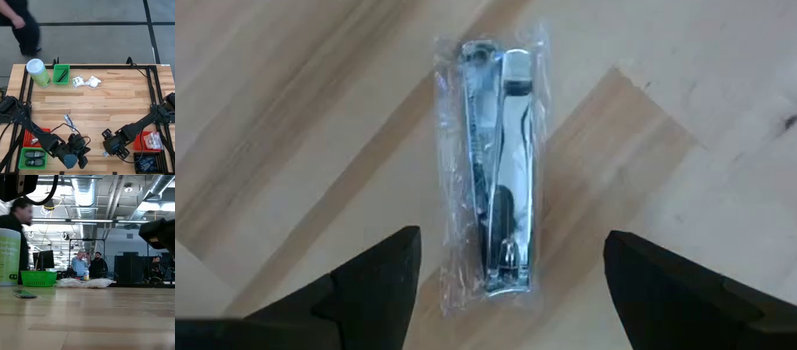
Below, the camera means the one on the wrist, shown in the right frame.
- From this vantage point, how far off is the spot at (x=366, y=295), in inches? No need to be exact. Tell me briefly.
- The spot at (x=366, y=295) is at a depth of 3 inches.
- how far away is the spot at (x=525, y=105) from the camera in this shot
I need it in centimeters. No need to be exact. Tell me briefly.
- The spot at (x=525, y=105) lies at roughly 12 centimeters from the camera.
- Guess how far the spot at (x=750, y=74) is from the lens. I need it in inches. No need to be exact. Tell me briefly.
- The spot at (x=750, y=74) appears at a camera distance of 5 inches.
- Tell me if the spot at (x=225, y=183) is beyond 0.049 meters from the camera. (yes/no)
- yes
